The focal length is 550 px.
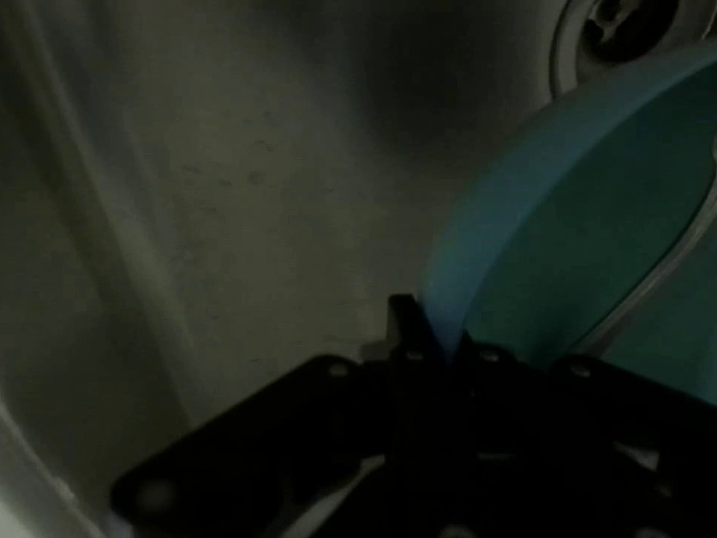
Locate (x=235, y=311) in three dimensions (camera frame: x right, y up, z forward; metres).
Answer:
(-0.075, -0.026, 0.328)

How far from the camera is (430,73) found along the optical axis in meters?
0.264

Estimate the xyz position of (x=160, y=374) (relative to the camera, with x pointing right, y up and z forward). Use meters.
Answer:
(-0.102, -0.055, 0.276)

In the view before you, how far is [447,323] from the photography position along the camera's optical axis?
14.3cm

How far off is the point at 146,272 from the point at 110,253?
0.034m

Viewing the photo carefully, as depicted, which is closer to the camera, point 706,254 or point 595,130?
point 595,130

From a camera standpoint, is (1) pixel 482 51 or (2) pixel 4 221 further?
(1) pixel 482 51

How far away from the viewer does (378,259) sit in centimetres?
32.6

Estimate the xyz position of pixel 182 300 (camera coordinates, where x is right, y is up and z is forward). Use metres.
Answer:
(-0.098, -0.017, 0.298)

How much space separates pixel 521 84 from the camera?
27.6 cm

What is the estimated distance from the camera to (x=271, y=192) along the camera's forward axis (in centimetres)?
28.7

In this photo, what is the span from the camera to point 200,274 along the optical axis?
0.304 m

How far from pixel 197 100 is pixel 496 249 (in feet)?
0.579

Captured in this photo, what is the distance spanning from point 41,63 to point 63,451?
141mm

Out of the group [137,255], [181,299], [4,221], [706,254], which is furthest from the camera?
[181,299]

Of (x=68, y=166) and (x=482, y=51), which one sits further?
(x=482, y=51)

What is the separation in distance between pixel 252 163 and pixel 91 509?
170mm

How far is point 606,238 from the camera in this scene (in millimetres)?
193

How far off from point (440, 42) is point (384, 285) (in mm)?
143

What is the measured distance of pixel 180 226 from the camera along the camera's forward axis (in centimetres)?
28.3

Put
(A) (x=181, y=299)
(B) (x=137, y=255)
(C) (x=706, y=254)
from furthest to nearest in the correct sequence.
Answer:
1. (A) (x=181, y=299)
2. (B) (x=137, y=255)
3. (C) (x=706, y=254)

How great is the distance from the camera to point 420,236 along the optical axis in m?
0.321

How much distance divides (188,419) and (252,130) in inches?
6.51
